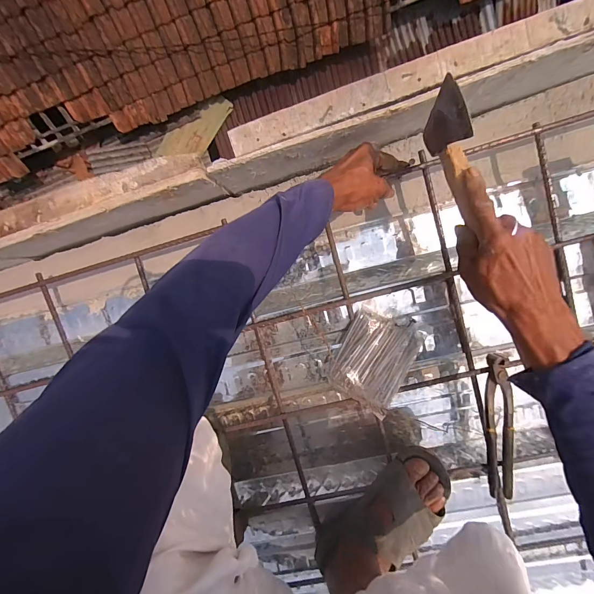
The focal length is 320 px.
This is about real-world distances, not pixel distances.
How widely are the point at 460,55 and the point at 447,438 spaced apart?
557mm

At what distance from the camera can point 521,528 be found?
0.52m

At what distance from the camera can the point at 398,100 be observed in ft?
1.27

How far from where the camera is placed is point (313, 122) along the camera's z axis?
395mm

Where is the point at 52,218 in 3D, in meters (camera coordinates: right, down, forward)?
(-0.335, -0.108, 0.442)

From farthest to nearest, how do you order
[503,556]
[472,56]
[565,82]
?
[565,82] → [472,56] → [503,556]

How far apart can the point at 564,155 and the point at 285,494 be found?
2.318 ft

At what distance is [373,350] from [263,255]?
0.27 m

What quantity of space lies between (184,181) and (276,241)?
8.02 inches

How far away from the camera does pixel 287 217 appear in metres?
0.30

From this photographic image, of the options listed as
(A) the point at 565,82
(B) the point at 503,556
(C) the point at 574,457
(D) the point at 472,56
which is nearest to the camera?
(B) the point at 503,556

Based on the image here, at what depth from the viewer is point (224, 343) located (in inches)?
8.79

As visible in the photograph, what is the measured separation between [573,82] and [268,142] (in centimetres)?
45.7

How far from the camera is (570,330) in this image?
0.974ft

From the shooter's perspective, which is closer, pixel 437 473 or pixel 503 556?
pixel 503 556

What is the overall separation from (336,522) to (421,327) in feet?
1.15

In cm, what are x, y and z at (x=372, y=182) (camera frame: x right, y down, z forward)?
(9.2, -14.0, 39.3)

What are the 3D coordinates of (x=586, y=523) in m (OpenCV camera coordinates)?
(0.245, 0.191, 0.273)

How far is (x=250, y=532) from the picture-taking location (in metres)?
0.56

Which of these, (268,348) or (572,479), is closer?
(572,479)

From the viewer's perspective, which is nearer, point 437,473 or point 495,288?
point 495,288

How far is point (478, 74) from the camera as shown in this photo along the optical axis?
1.219 feet

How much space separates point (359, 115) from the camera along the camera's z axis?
0.39m
